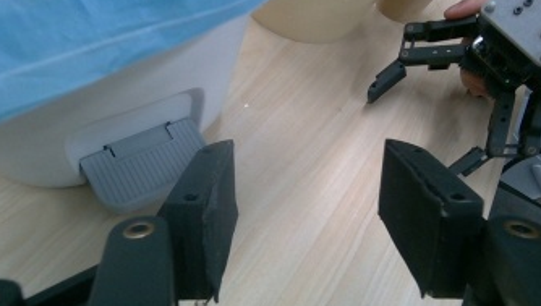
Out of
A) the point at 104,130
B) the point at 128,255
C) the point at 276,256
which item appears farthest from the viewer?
the point at 276,256

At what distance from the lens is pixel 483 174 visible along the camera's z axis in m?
0.30

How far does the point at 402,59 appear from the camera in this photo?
11.25 inches

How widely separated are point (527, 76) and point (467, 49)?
0.151 feet

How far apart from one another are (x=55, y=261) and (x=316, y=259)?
155mm

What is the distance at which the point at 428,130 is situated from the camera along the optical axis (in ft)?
1.03

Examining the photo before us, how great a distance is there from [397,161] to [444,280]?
0.03 metres

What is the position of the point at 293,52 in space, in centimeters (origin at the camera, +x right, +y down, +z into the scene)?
(2.1, -9.2, 32.0)

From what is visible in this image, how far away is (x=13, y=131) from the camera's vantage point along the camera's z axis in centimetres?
14.7

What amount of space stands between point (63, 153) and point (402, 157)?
162mm

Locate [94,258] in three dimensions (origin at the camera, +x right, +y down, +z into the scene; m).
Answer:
(-0.100, 0.060, 0.202)

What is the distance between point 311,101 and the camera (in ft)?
0.98

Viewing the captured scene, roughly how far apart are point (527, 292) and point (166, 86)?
155mm

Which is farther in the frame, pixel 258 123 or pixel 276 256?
pixel 258 123

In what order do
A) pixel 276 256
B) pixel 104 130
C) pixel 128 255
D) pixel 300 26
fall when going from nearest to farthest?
pixel 128 255
pixel 104 130
pixel 276 256
pixel 300 26

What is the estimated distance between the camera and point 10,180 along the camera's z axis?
0.21 meters

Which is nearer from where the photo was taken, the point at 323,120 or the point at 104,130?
the point at 104,130

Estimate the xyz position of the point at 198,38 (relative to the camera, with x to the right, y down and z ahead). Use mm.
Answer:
(-31, -50, 153)

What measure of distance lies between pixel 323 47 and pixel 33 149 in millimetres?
253

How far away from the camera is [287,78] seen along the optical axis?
0.30m

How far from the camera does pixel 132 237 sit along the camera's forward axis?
67 mm

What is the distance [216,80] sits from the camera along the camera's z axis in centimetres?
20.2

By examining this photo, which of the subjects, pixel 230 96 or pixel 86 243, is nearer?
pixel 86 243
